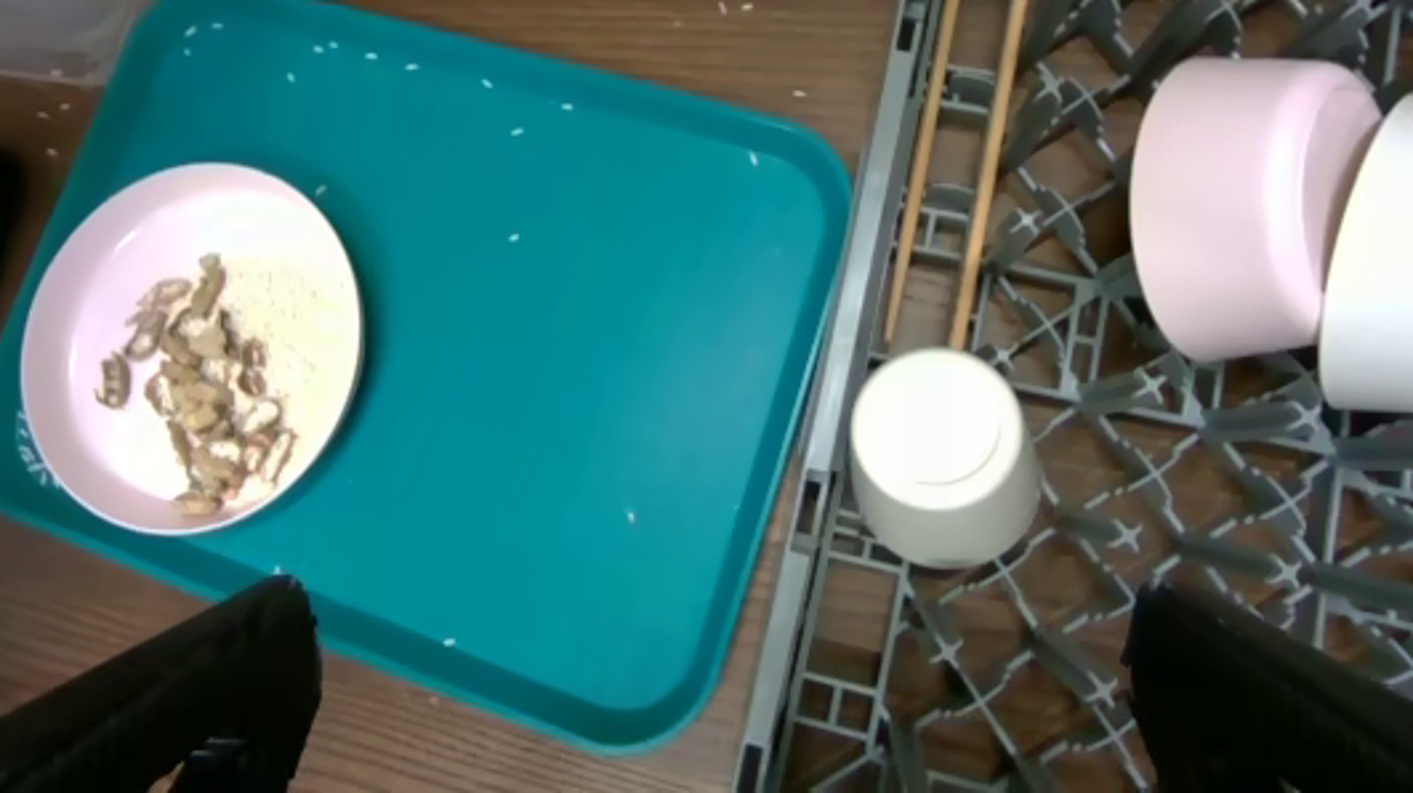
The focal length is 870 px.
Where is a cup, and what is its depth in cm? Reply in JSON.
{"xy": [948, 453], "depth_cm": 28.8}
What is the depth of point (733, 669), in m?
0.390
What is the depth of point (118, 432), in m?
0.438
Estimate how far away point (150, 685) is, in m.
0.068
